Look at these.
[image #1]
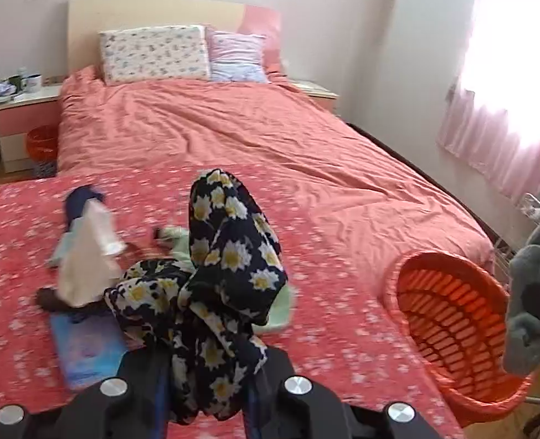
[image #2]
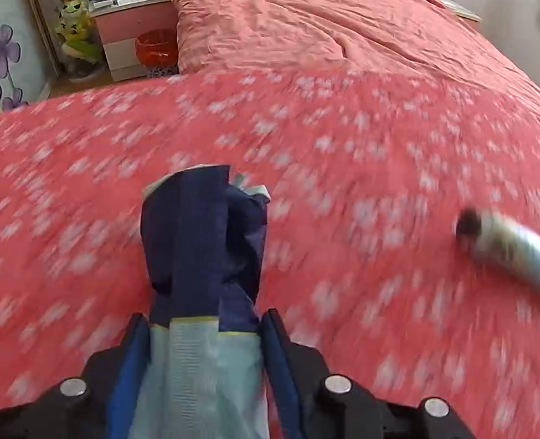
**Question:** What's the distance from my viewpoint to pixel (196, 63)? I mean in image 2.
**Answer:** Roughly 2.9 feet from the viewpoint.

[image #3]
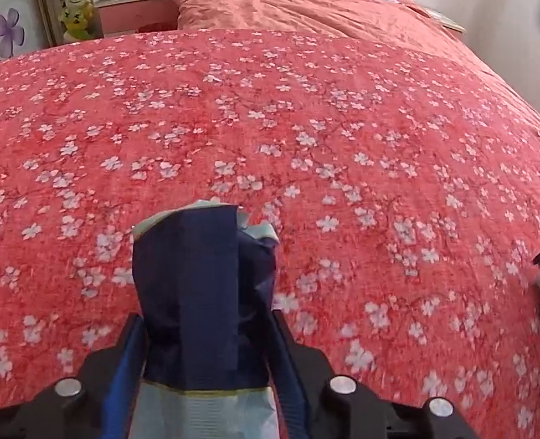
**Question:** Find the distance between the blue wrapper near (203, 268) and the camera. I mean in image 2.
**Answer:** 0.4 feet, roughly.

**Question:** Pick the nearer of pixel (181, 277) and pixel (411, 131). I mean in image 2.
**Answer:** Pixel (181, 277), by the look of it.

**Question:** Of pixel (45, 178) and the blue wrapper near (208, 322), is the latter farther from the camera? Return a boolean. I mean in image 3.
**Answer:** False

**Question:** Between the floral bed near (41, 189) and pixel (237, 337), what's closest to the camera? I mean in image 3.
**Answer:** Pixel (237, 337), it seems.

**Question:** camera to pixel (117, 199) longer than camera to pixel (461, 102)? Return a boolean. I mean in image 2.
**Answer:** False

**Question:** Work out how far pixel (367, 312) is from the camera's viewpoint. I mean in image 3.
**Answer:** Close to 0.5 feet.

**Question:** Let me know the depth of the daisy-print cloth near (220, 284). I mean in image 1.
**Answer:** It's about 0.3 feet away.

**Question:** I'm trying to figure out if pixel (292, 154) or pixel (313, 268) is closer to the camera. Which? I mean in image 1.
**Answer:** Pixel (313, 268), I think.

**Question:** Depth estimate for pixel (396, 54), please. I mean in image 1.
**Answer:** It's roughly 8.9 feet from the lens.

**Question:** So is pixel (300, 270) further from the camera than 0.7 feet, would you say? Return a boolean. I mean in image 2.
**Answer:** False

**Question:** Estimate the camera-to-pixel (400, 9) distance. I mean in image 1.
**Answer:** Depth: 8.3 feet.

